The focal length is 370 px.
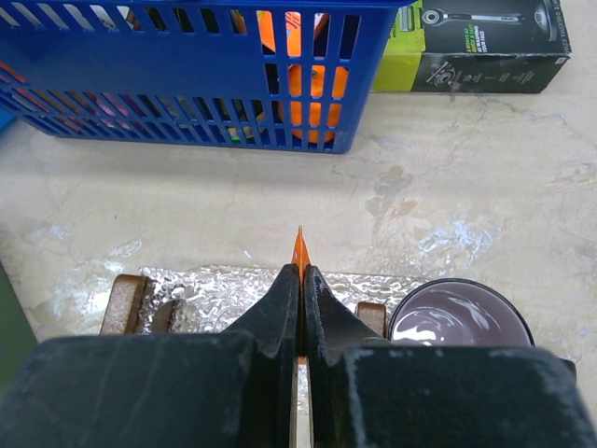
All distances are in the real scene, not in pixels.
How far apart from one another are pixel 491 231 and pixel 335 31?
0.766 feet

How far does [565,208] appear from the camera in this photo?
342mm

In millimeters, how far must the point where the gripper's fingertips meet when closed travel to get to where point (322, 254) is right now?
192

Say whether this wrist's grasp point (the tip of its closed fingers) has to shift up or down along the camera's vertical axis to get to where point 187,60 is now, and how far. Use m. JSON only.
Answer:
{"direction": "up", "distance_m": 0.132}

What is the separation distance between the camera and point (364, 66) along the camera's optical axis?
0.235 metres

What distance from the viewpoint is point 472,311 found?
249mm

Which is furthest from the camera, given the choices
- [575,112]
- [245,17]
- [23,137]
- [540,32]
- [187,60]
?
[23,137]

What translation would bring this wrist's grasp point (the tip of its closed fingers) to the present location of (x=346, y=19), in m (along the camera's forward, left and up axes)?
(0.058, -0.025, 0.138)

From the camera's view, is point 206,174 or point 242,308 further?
point 206,174

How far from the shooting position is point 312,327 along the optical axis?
0.085 meters

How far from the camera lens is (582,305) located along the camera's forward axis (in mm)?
314

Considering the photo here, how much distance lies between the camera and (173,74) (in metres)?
0.262

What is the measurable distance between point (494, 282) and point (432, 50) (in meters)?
0.221

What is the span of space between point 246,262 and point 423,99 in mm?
252

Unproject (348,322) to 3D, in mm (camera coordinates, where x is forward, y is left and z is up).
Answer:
(88, -10, -22)

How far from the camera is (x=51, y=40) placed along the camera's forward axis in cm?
23.8

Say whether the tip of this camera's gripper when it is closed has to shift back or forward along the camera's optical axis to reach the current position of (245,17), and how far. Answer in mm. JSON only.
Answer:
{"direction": "forward", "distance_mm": 52}

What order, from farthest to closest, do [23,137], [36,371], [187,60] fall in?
[23,137] > [187,60] > [36,371]

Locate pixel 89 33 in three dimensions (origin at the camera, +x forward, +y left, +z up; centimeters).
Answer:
(22.8, 13.6, 12.3)

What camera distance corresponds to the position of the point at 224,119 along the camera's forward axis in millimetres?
324

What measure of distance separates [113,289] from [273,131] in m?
0.183

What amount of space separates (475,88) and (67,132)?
42.6 cm

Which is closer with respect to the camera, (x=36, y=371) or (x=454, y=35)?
(x=36, y=371)

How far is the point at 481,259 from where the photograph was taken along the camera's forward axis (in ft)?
1.085

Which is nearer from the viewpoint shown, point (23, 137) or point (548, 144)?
point (548, 144)

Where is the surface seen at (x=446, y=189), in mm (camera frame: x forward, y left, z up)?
(354, -136, 39)

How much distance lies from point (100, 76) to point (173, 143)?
112mm
